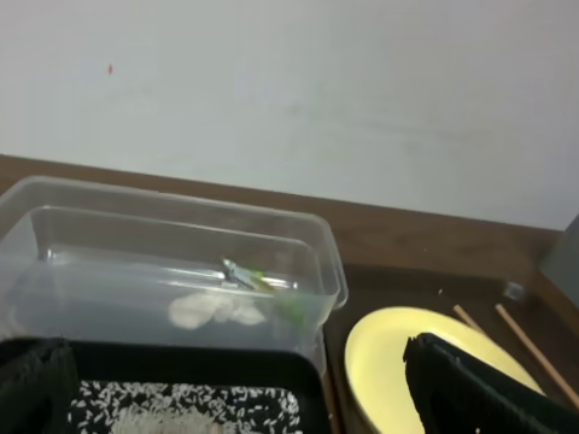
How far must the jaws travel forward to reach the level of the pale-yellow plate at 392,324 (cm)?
I'd say 25.0 centimeters.
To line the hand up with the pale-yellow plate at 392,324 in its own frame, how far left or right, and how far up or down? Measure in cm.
Move the gripper 16.3 centimeters right and 21.0 centimeters down.
